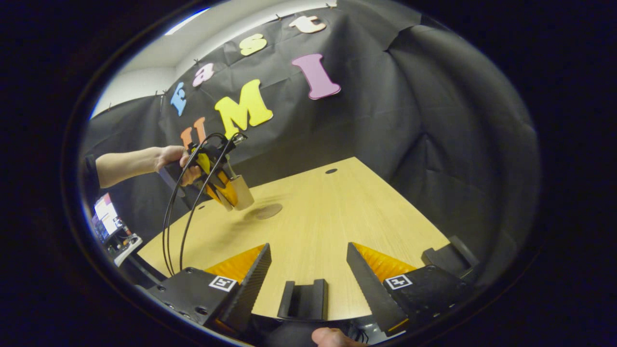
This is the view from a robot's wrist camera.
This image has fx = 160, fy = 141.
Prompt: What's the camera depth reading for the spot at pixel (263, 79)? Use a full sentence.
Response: In camera coordinates, the spot at pixel (263, 79) has a depth of 0.68 m.

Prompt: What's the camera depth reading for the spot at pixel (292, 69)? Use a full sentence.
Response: In camera coordinates, the spot at pixel (292, 69) has a depth of 0.63 m.

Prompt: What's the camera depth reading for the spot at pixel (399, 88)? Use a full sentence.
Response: In camera coordinates, the spot at pixel (399, 88) has a depth of 0.55 m.

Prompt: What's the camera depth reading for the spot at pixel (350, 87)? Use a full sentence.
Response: In camera coordinates, the spot at pixel (350, 87) has a depth of 0.62 m.

